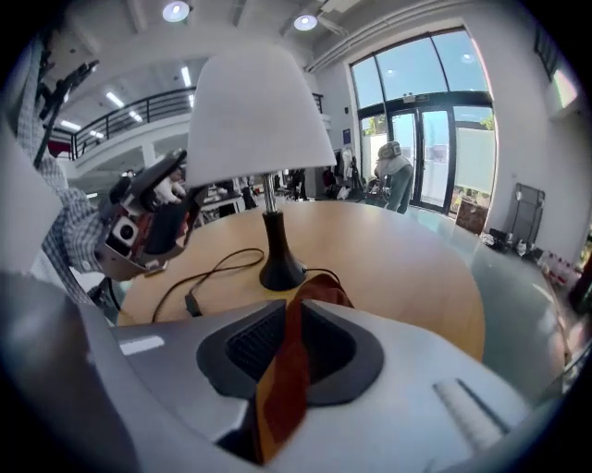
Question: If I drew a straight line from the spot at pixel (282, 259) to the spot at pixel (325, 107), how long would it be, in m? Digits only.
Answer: 5.25

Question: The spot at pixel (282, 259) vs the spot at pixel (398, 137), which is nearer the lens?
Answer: spot at pixel (282, 259)

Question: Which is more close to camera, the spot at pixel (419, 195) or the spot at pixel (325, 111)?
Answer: spot at pixel (419, 195)

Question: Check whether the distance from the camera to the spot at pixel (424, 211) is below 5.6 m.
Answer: yes

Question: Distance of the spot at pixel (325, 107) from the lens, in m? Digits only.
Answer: 3.46

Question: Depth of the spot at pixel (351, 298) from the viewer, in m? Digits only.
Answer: 0.21

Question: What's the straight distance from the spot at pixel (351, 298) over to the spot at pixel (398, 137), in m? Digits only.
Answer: 3.98

